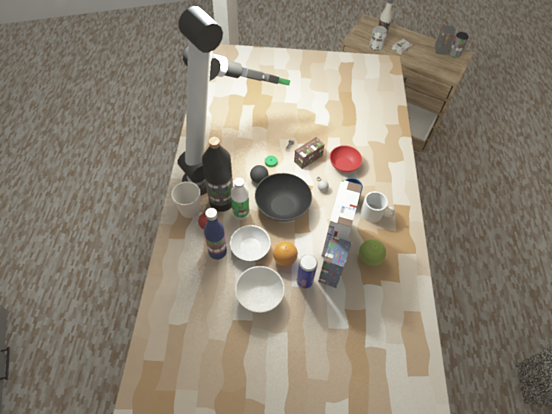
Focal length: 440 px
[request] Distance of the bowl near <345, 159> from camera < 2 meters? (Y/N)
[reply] Y
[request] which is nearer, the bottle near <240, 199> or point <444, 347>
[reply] bottle near <240, 199>
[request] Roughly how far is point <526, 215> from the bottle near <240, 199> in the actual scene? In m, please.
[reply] 1.92
